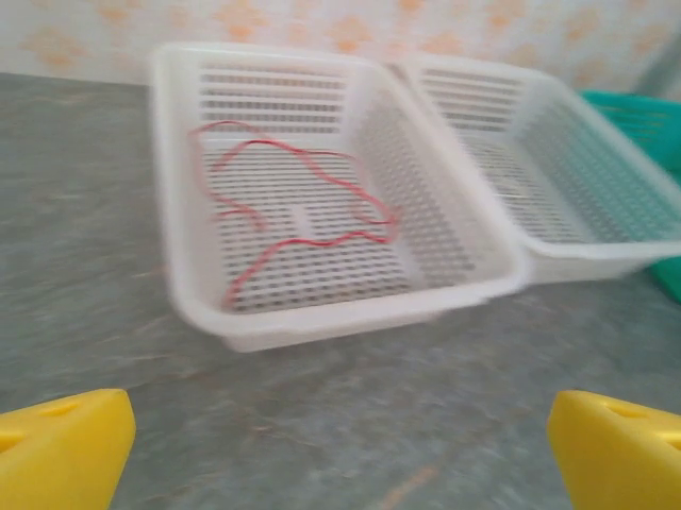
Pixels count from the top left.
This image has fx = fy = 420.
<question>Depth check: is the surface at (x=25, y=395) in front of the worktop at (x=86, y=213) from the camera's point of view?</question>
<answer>Yes.</answer>
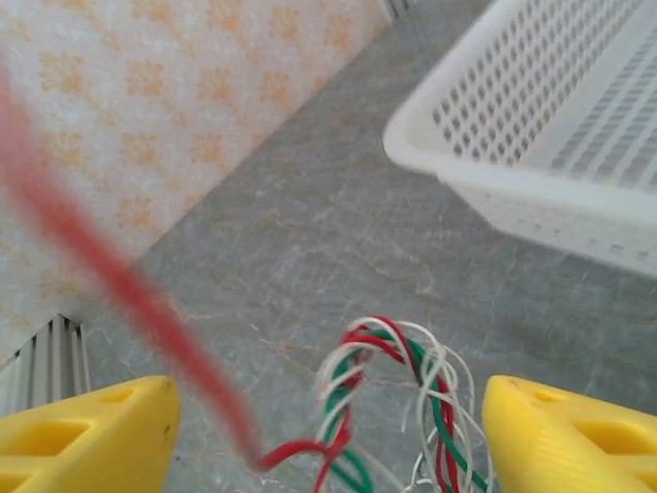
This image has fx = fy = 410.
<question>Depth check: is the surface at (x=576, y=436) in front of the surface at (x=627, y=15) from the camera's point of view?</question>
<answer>Yes.</answer>
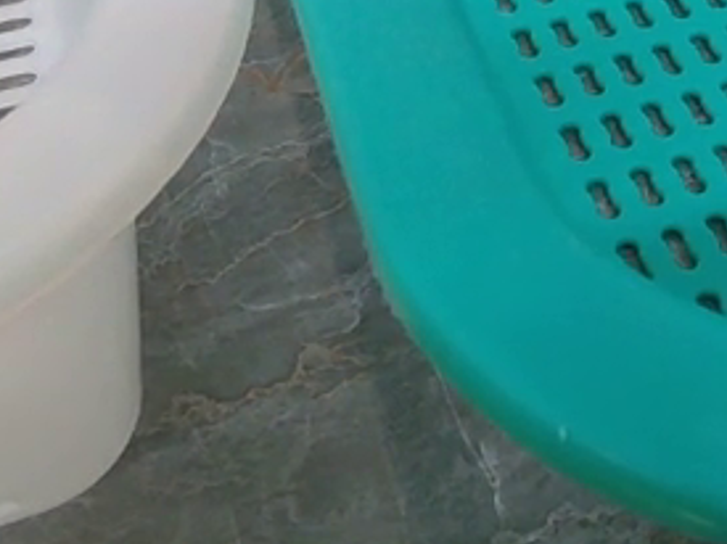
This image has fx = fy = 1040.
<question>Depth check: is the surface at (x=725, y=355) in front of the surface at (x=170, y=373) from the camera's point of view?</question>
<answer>Yes.</answer>
